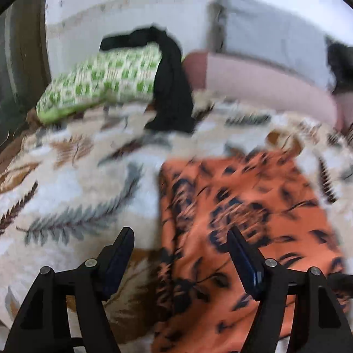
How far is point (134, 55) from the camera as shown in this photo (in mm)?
408

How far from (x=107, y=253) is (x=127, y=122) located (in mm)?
404

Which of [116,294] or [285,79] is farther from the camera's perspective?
[285,79]

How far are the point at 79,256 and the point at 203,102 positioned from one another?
0.512 meters

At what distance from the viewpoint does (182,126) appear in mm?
403

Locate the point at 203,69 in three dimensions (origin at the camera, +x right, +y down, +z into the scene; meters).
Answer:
(0.097, -0.400, 0.521)

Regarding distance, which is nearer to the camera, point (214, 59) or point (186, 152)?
point (186, 152)

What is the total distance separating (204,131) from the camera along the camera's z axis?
0.412 meters

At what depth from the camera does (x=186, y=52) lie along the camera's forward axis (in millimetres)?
662

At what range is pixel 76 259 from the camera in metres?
0.166

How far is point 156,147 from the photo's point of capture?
0.301 m

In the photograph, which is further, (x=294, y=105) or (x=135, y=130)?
(x=294, y=105)

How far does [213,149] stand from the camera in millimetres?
359

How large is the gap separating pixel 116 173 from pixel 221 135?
0.892 ft

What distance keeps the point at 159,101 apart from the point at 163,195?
316mm

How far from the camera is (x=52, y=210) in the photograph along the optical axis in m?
0.218

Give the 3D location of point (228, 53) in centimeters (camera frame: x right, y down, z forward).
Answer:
(21.7, -52.9, 54.1)
